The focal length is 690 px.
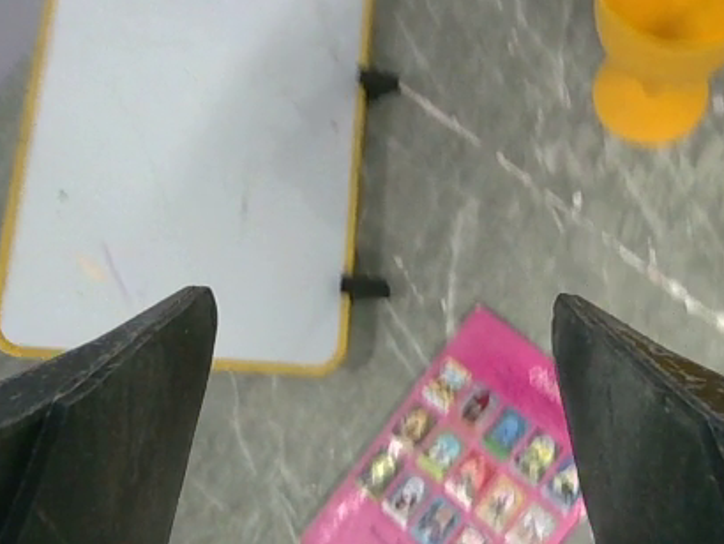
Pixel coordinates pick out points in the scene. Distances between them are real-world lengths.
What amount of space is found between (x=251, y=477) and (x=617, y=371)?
1.387ft

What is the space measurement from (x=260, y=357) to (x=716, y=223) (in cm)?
30.3

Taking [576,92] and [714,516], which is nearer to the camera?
[714,516]

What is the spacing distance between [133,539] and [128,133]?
0.363 m

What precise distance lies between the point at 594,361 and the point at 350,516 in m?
0.378

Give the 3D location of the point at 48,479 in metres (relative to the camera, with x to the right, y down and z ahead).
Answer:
(-0.036, 0.024, 0.083)

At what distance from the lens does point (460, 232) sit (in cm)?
47.7

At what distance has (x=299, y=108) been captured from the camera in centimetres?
46.7

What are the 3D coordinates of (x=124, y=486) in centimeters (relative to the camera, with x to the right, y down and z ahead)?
(-3.5, 3.2, 10.6)

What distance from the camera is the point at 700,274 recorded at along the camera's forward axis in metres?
0.431

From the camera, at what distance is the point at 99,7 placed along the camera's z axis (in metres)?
0.433

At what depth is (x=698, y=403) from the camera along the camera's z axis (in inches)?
3.37

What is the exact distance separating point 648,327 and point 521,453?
0.113m

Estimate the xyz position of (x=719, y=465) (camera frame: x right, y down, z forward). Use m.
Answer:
(0.038, 0.021, 0.074)

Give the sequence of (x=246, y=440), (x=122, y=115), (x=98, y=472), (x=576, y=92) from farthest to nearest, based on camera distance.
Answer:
1. (x=246, y=440)
2. (x=576, y=92)
3. (x=122, y=115)
4. (x=98, y=472)

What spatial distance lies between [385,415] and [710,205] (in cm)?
25.4

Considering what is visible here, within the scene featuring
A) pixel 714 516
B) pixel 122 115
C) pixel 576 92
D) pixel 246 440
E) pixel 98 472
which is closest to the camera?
pixel 714 516

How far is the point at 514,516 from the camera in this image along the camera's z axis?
0.438m

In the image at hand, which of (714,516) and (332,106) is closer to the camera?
(714,516)

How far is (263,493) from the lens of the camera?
1.606 ft

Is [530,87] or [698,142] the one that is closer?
[698,142]

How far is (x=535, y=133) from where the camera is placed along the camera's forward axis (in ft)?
1.547

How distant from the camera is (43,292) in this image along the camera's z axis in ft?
1.337
